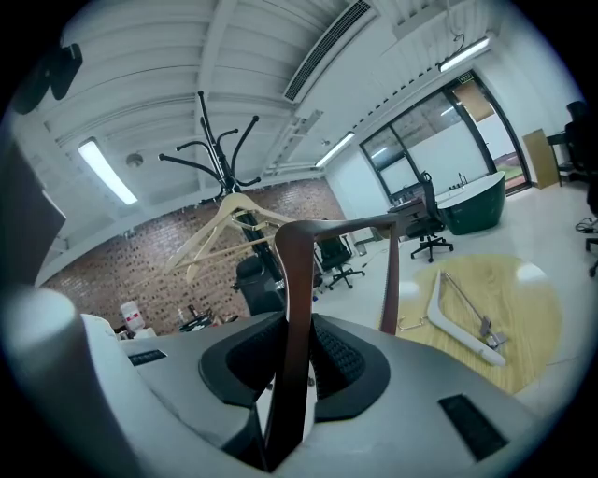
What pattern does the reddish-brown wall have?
Brickwork
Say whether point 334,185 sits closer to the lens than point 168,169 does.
no
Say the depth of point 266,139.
about 3.94 meters
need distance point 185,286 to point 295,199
about 5.21 meters
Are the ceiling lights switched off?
No, the ceiling lights are on.
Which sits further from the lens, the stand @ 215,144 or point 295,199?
point 295,199
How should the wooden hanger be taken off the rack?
Grip its wooden body and lift it so the hook clears the rack's arm before pulling it away.
